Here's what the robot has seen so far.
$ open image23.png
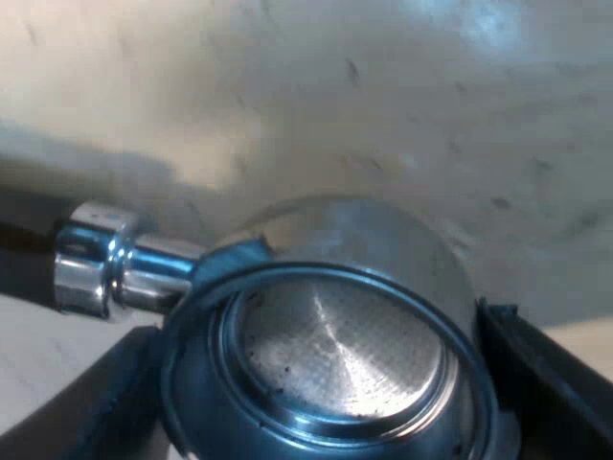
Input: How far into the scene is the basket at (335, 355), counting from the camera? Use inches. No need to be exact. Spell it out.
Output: Five inches
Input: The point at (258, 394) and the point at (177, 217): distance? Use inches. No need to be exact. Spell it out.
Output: Two inches
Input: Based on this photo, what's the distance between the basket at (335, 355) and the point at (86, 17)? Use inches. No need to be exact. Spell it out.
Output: Four inches
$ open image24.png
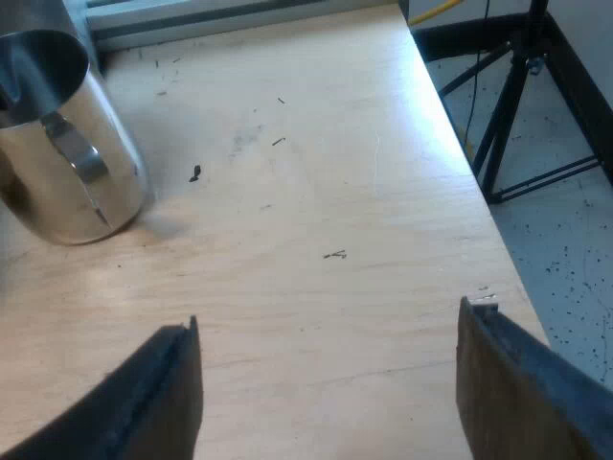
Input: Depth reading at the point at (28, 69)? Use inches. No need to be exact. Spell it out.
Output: Twelve inches
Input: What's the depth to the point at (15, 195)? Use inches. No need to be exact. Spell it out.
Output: Twelve inches
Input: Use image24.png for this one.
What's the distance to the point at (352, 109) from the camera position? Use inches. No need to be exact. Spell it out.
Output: Fifteen inches
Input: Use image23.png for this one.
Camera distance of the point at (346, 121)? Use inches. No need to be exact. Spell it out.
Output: Five inches
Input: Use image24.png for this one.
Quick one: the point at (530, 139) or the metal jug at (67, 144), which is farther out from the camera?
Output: The point at (530, 139)
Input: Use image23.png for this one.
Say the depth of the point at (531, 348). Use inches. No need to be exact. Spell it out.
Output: Four inches
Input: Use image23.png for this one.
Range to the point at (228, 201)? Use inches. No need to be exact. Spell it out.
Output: Five inches
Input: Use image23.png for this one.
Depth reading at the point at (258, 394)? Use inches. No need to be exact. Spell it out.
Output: Five inches
